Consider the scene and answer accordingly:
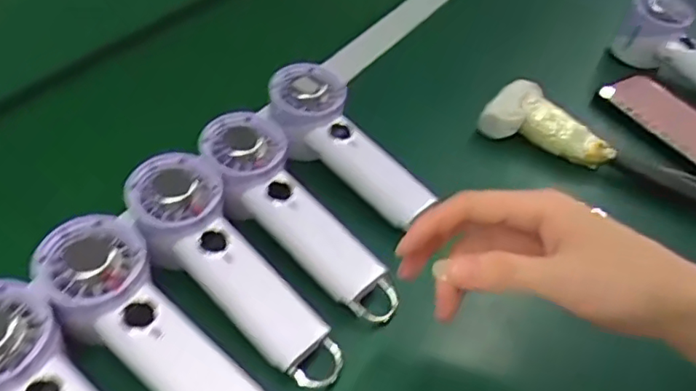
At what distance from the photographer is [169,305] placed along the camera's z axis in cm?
36.8

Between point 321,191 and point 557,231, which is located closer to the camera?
point 557,231

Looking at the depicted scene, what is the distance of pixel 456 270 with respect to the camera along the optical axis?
0.28 meters

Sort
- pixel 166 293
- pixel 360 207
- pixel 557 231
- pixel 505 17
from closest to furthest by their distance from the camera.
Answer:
1. pixel 557 231
2. pixel 166 293
3. pixel 360 207
4. pixel 505 17

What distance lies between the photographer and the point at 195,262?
0.39 m

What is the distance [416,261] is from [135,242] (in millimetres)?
181

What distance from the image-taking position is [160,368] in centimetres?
34.3

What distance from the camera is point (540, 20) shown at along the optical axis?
28.60 inches

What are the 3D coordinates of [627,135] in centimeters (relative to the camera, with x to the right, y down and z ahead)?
(25.8, -5.5, 52.8)

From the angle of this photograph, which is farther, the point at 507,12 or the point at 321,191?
the point at 507,12

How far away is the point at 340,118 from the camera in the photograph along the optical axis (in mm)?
489

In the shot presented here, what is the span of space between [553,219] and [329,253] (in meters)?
0.17

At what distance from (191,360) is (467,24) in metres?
0.62

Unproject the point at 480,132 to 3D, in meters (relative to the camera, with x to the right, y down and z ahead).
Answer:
(0.129, -0.061, 0.555)

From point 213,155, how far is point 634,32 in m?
0.51

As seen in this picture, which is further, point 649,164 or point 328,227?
point 649,164

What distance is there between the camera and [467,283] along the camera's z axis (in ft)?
0.94

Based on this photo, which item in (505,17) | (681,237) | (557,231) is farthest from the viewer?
(505,17)

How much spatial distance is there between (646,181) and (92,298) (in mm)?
456

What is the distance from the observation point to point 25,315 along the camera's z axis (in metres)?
0.33

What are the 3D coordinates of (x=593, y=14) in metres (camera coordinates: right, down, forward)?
(0.300, -0.220, 0.699)

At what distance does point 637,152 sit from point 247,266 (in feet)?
1.19

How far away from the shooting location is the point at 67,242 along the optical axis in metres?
0.36
